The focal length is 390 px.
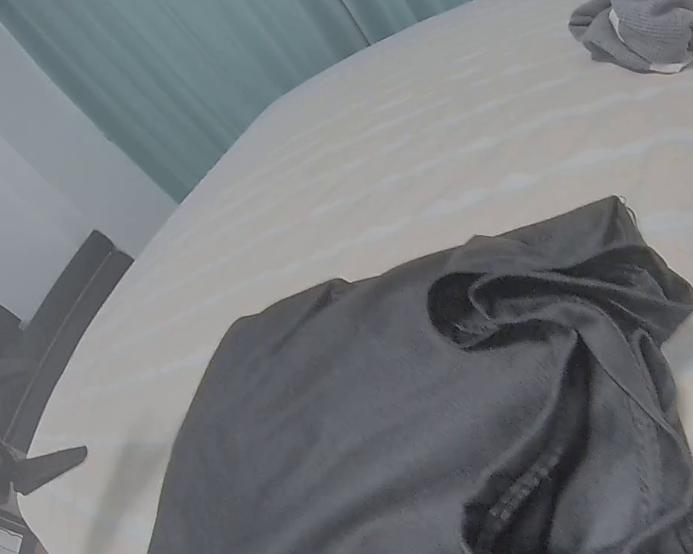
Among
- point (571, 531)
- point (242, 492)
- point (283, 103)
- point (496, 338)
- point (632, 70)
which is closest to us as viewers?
point (571, 531)

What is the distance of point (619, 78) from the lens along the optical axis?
272mm

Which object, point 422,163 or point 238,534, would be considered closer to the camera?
point 238,534

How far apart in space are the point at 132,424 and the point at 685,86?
0.578m

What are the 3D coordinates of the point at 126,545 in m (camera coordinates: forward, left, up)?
(0.261, 0.191, -0.194)

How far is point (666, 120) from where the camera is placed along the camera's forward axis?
0.668ft

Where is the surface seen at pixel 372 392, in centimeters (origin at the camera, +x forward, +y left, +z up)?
(17.1, -1.0, -5.0)

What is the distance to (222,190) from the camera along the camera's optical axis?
0.844 meters

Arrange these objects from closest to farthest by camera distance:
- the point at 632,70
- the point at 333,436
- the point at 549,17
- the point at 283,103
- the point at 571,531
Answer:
the point at 571,531
the point at 333,436
the point at 632,70
the point at 549,17
the point at 283,103

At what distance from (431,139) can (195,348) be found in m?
0.298

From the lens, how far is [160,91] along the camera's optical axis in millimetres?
2035

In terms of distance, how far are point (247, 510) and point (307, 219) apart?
0.286m

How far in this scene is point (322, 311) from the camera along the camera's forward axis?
0.229 m

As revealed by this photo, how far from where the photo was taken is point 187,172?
2419mm

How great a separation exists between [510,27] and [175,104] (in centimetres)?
196.9

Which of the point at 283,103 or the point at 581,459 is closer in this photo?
the point at 581,459

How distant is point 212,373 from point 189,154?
2.311 metres

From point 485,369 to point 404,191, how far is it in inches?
8.45

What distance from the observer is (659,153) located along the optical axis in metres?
0.186

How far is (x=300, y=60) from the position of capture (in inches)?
67.40

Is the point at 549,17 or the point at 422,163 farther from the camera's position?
the point at 549,17

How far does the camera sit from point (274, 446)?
0.193 m

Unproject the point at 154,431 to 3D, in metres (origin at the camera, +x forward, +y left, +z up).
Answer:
(0.339, 0.181, -0.128)
